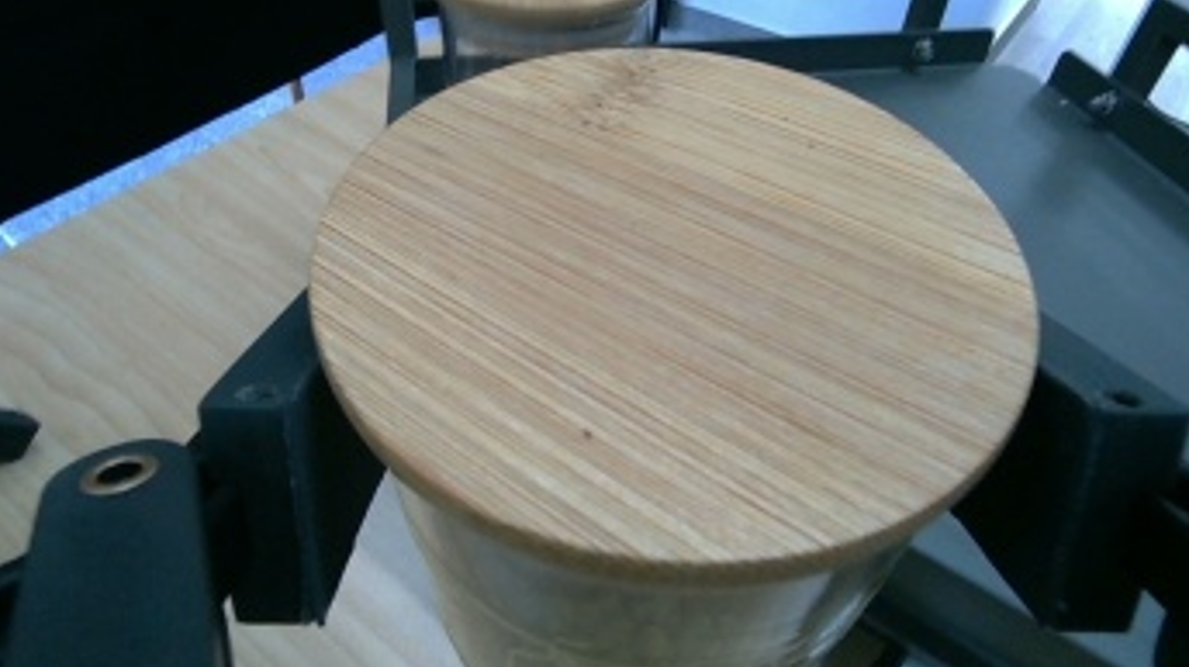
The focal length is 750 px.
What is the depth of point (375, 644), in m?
0.281
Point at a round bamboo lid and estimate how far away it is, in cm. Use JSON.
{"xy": [675, 312], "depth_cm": 5.6}
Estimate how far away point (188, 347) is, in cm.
38.7
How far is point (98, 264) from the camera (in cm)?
43.3
